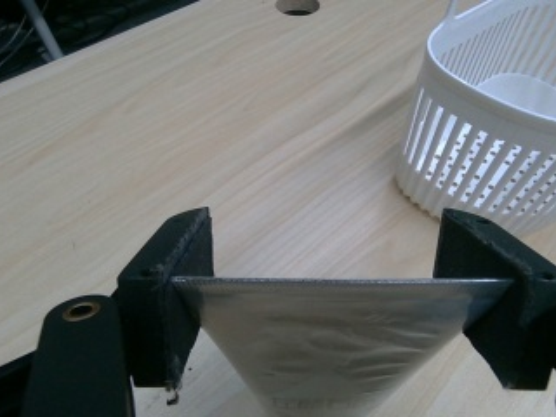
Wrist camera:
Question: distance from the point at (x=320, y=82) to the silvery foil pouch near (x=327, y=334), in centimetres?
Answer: 29.7

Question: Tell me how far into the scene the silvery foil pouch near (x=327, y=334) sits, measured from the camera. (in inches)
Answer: 2.8

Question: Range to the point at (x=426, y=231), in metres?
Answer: 0.241

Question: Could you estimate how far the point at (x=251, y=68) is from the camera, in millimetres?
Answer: 348

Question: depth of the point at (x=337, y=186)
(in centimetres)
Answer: 26.4

